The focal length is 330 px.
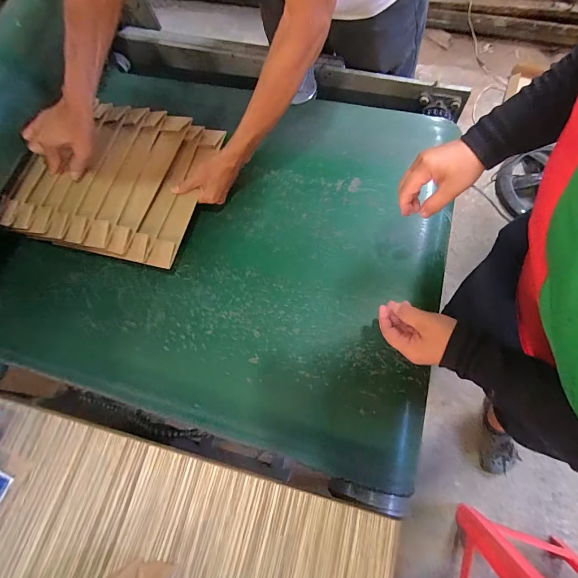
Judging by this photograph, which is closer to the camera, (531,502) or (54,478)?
(54,478)

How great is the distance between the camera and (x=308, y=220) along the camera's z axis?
0.648m

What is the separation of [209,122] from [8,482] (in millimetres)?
735

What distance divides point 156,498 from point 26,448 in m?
0.215

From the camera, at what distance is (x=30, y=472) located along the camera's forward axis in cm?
54.9

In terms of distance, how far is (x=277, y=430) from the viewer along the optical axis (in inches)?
21.80

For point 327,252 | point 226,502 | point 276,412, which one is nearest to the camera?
point 226,502

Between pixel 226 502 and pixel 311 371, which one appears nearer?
pixel 226 502

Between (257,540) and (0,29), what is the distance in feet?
2.977

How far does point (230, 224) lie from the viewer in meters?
0.680

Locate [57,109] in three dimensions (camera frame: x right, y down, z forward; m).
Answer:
(-0.395, -0.312, 0.591)

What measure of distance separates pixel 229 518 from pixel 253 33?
7.499 ft

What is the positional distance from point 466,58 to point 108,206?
6.304ft

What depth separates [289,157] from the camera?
687 millimetres

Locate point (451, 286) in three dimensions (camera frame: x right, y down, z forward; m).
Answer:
(0.618, -0.012, 1.213)

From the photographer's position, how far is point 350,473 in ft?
1.722

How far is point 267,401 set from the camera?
1.869ft

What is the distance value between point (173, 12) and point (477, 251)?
6.618 feet

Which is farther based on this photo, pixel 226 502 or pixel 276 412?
pixel 276 412

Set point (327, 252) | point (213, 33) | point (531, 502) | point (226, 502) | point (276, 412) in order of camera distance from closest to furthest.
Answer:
point (226, 502), point (276, 412), point (327, 252), point (531, 502), point (213, 33)

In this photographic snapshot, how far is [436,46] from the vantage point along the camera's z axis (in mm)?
1598

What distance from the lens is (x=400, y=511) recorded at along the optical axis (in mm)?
516

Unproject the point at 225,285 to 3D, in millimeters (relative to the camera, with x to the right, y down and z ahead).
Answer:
(-116, -11, 641)
